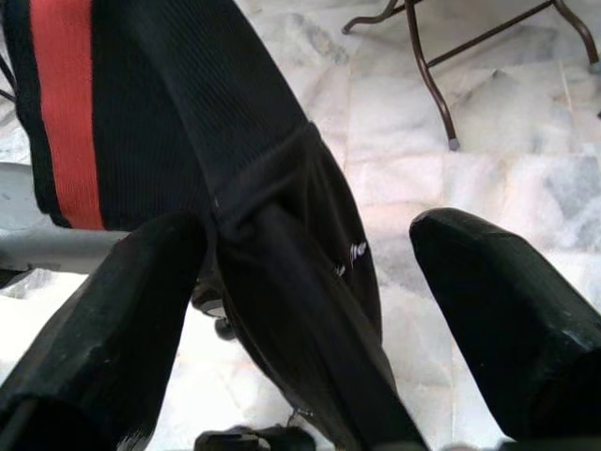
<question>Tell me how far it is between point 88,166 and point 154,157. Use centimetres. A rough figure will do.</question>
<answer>2 centimetres</answer>
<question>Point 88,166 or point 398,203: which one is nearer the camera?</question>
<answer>Point 88,166</answer>
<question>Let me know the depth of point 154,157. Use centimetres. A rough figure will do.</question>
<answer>10 centimetres</answer>
